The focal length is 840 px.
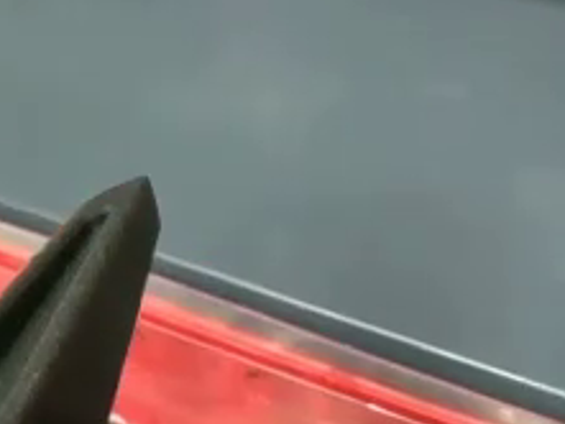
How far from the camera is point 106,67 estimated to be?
0.248 meters

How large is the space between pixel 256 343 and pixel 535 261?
0.067 m

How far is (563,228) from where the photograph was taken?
194mm

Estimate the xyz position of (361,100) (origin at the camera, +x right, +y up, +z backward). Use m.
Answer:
(0.022, 0.031, -0.230)

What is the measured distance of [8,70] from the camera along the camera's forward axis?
0.823 ft

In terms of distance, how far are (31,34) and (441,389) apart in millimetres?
164

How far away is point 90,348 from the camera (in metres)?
0.101

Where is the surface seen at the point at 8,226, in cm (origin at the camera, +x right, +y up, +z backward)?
(-6.3, -0.3, -21.1)

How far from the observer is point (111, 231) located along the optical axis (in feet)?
0.360

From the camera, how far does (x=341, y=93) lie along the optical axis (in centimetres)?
23.3

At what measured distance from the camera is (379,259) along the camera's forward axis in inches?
7.67

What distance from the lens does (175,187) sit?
21.5 cm

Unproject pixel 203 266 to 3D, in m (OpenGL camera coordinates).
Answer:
(-0.017, -0.013, -0.198)

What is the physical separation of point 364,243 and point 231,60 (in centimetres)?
7.7

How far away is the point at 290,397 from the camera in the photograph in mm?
188
